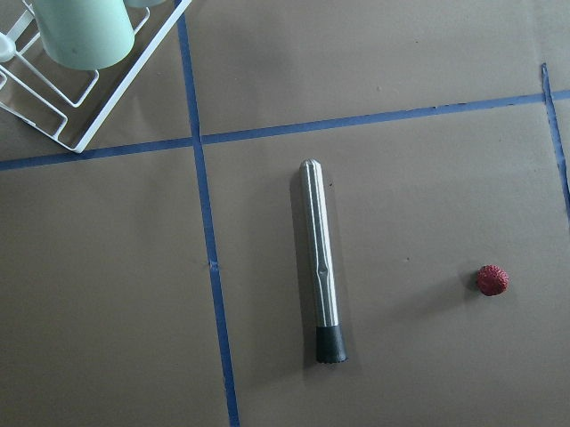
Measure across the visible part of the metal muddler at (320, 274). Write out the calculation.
True size ≈ 20.7 cm
Edge pixels: (305, 160), (332, 362)
Size in the image = √((332 − 305)² + (362 − 160)²) = 204 px
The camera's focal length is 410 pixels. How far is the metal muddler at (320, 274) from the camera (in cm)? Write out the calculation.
Depth = focal length × true size ÷ size in the image = 410 × 20.7 ÷ 204 = 41.6 cm
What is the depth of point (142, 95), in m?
0.45
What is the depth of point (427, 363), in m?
0.44
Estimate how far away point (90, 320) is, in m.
0.42
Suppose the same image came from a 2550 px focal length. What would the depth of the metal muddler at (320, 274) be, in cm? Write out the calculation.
Depth = focal length × true size ÷ size in the image = 2550 × 20.7 ÷ 204 = 258.8 cm
